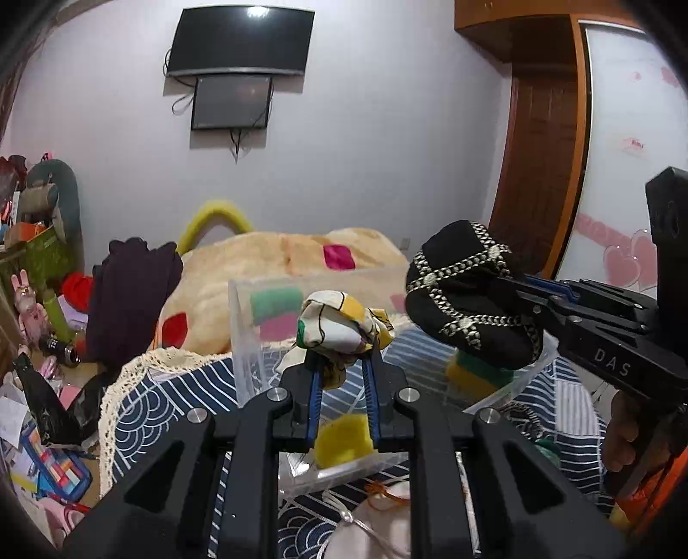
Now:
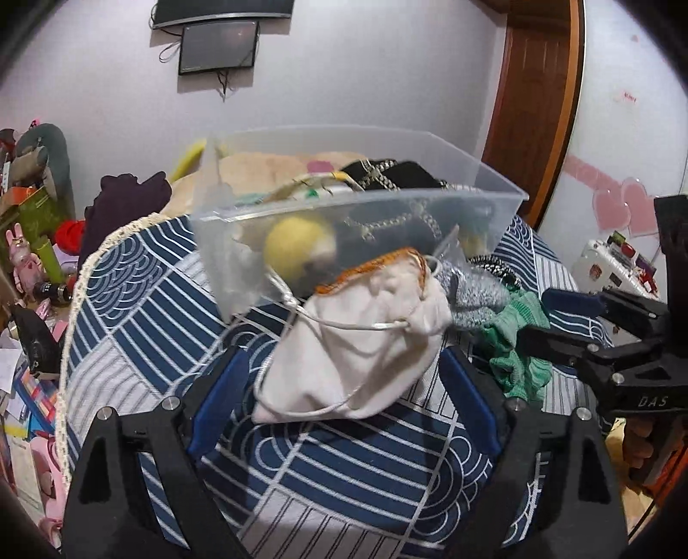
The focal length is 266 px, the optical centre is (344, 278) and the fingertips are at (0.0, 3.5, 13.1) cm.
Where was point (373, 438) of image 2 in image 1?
out of view
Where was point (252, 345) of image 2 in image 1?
[304, 526]
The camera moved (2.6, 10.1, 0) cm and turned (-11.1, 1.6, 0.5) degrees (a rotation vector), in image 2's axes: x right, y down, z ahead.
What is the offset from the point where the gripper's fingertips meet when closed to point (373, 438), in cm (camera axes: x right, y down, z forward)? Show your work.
Same point in image 1: out of view, so can't triangulate
Depth by eye: about 11.9 cm
Right of the camera: about 1.5 cm
Down from the camera: about 8.3 cm
From the fingertips = (right, down, depth) - fingertips = (1.5, 8.3, 11.9) - (0.0, 3.5, 13.1) = (1.5, 4.8, -1.2) cm
If I closed now, would that point be between the fingertips? no
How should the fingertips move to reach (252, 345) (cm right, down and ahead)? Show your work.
Same point in image 1: (304, 526)
Lens distortion: too large to triangulate
Depth by eye: about 14.4 cm
Right of the camera: about -5.4 cm
Down from the camera: about 3.9 cm
From the fingertips = (right, down, depth) - fingertips = (-5.4, 3.9, 14.4) - (0.0, 3.5, 13.1) = (-5.4, 0.4, 1.3) cm
If I closed now, would that point be between the fingertips? no
